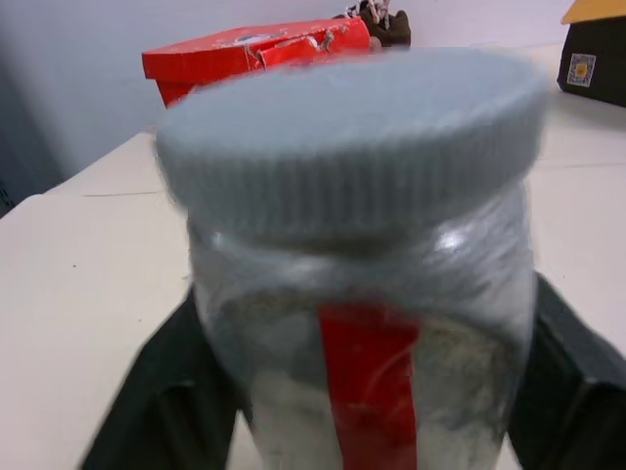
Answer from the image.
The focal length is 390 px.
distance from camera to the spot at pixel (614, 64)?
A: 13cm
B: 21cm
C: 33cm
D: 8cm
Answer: C
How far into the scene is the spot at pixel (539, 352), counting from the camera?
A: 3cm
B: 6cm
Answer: B
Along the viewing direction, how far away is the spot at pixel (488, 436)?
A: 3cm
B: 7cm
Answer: B
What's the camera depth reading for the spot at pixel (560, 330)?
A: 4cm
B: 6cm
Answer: B
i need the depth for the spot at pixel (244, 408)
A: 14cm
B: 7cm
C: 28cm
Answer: B
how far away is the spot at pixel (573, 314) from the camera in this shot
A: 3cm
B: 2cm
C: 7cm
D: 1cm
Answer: C
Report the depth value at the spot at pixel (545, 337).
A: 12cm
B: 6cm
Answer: B
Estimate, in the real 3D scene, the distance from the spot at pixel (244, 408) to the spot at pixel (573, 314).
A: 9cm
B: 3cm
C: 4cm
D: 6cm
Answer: D
